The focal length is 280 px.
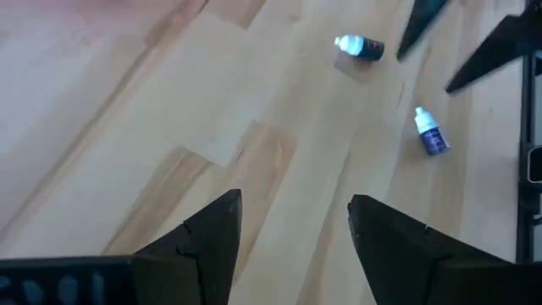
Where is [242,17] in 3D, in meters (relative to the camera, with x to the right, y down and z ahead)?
(-0.029, -0.131, 0.260)

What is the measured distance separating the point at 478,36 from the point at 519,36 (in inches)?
7.71

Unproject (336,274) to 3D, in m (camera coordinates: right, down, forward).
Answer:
(0.049, 0.092, 0.211)

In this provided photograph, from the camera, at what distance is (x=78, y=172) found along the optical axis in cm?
17.9

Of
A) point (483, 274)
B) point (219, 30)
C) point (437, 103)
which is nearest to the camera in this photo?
point (483, 274)

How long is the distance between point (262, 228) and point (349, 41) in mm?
201

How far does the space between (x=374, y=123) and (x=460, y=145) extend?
110 mm

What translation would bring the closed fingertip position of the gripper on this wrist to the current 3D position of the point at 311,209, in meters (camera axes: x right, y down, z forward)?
(0.020, 0.025, 0.111)

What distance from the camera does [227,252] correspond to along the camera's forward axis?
0.082 metres

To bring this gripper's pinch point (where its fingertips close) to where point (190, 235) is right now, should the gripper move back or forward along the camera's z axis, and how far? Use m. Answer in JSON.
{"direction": "back", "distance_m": 0.043}

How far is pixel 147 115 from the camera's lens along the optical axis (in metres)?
0.204

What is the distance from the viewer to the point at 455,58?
13.29 inches

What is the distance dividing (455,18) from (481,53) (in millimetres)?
182

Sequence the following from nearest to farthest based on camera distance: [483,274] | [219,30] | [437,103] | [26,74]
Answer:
[483,274], [26,74], [219,30], [437,103]

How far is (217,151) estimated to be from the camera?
212mm

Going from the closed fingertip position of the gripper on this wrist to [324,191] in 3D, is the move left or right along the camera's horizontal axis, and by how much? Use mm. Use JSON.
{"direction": "right", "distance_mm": 33}

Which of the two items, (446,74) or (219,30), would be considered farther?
(446,74)

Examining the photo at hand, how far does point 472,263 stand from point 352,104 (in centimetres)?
22.6

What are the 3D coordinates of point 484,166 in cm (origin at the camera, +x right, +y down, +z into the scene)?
(23.3, 1.2, 29.9)

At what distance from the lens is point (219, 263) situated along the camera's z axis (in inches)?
2.91

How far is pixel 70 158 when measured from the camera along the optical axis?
180 millimetres

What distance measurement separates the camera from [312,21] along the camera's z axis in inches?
11.29

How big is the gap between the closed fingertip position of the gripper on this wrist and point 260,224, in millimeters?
102

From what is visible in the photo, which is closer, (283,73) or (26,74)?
(26,74)

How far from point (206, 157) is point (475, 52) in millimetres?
242

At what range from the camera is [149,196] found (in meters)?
0.188
